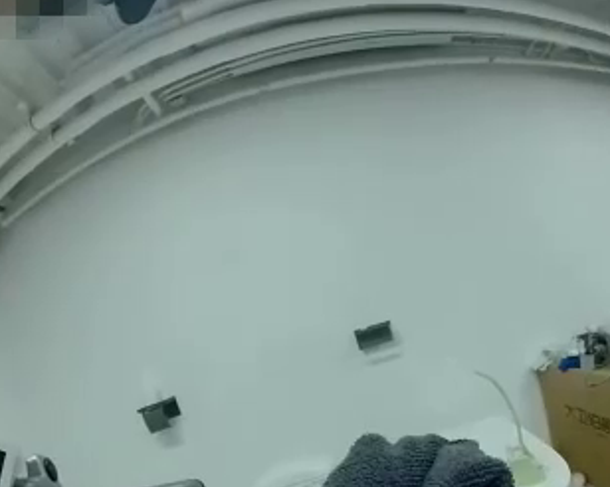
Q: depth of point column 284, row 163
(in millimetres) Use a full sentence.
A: From the lens, point column 284, row 163 is about 1682 millimetres away.
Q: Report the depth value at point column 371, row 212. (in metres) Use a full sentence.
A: Point column 371, row 212 has a depth from the camera of 1.542 metres.
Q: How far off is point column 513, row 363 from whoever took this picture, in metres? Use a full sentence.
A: Seen from the camera, point column 513, row 363 lies at a depth of 1.204 metres.
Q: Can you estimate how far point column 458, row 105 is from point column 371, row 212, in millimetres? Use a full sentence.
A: Point column 371, row 212 and point column 458, row 105 are 885 millimetres apart.
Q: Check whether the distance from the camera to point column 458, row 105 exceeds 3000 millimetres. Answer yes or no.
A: No
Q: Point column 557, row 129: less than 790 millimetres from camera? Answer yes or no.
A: No
